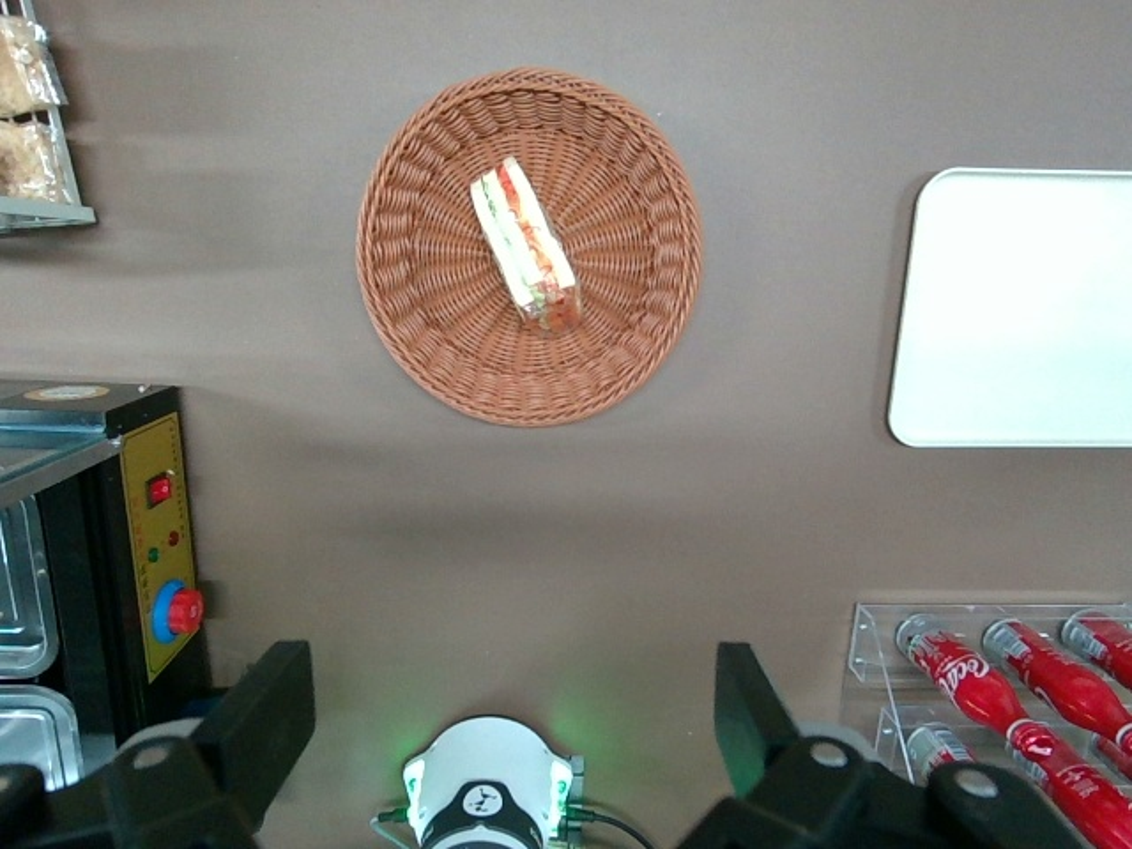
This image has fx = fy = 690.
Is the round reddish-brown wicker basket at (427, 336) less wide than 13 centimeters? Write 1 for yes and 0 for no.
Answer: 0
Could you check if the sandwich is to the left or right of the cream tray at (1017, 310) in this image?
Answer: left
What is the camera-frame offset (left/right, up/down, forward/back) of the sandwich at (522, 243) relative to the round reddish-brown wicker basket at (427, 336)? (Unit: centimeters)
Answer: 9.4 centimeters right / 6.1 centimeters up / 9.2 centimeters back
